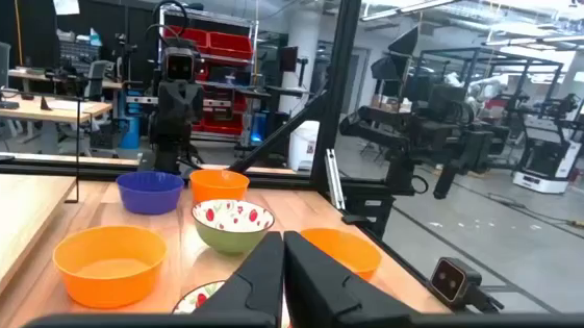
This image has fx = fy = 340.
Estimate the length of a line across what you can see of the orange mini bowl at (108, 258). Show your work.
True span ≈ 11.2 cm
Opposite edges: (56, 267), (159, 267)
Span in the image = 159 − 56 = 103 px
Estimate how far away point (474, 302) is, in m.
0.404
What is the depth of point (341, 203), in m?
0.753
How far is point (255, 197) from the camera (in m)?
0.750
